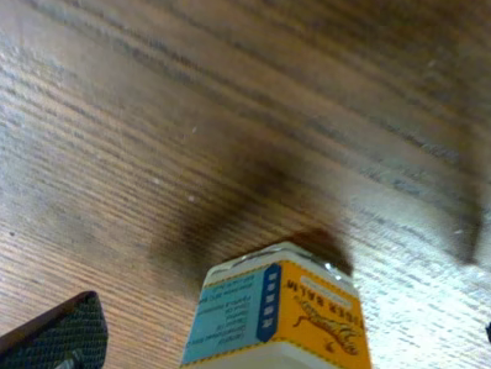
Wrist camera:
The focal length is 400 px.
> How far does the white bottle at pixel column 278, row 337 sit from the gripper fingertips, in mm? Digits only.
23
